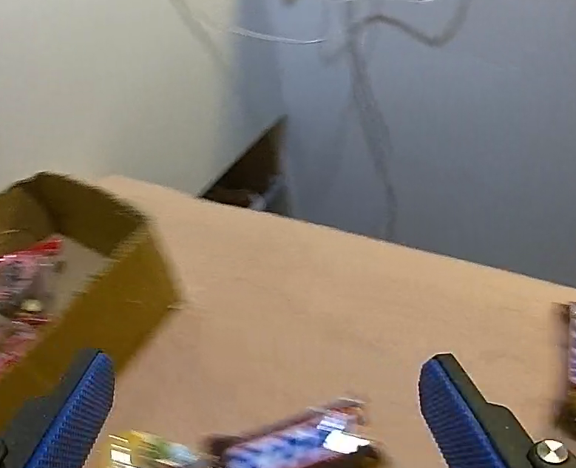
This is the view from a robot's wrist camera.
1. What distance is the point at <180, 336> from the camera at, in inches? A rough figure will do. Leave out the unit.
10
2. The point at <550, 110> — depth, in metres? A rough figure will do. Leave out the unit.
0.52
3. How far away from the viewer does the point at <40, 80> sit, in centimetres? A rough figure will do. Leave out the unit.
36
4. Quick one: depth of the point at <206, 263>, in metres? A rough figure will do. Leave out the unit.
0.30
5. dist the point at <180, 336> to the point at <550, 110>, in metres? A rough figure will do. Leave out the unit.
0.54
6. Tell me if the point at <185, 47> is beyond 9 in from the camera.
yes
